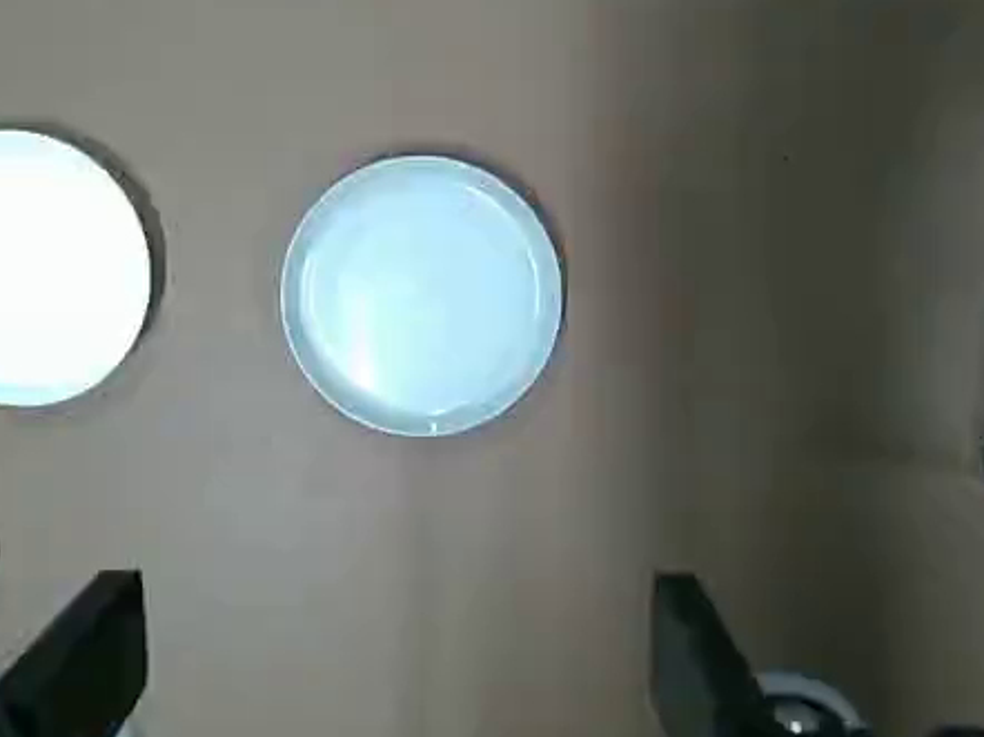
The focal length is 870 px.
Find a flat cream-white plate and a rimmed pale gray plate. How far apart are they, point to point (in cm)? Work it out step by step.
Flat cream-white plate: at (14, 263), depth ≈ 57.8 cm
Rimmed pale gray plate: at (419, 292), depth ≈ 57.9 cm
Offset in the image plane ≈ 27.3 cm
Depth offset = 57.9 - 57.8 = 0.1 cm
Distance = √(offset in the image plane² + depth offset²) = √(27.3² + 0.1²) = 27.3 cm
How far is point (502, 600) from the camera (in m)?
0.609
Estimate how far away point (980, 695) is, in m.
0.608
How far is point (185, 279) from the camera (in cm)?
58.6
